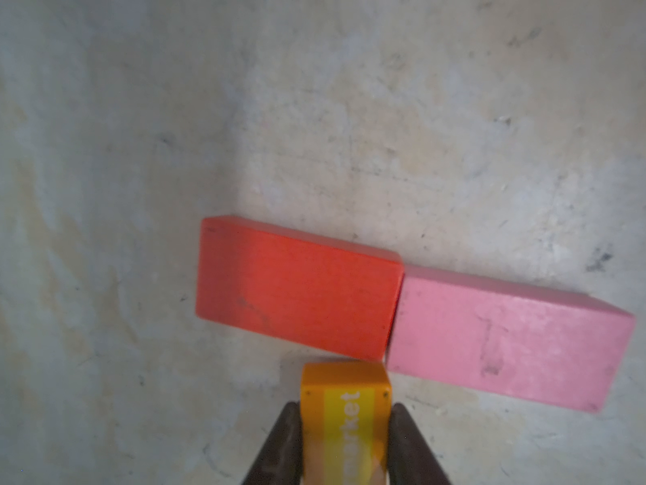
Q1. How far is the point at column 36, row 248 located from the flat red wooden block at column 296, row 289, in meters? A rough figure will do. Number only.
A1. 0.10

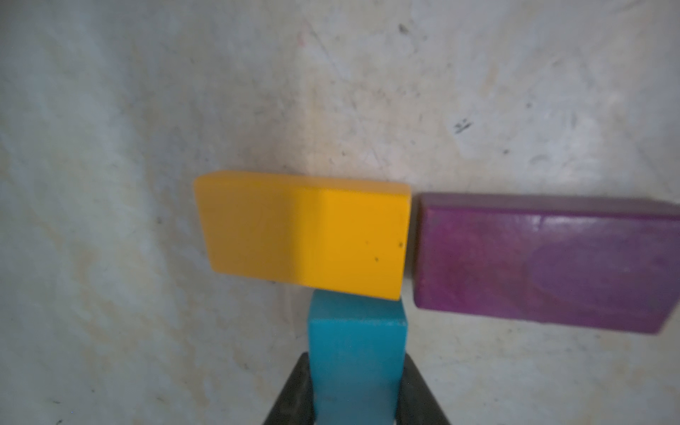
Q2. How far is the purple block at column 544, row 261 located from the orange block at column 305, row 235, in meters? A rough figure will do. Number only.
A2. 0.06

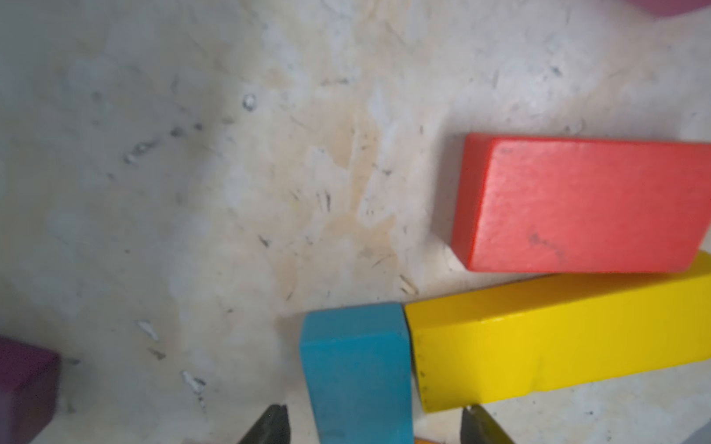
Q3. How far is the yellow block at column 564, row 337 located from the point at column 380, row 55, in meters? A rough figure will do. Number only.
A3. 0.08

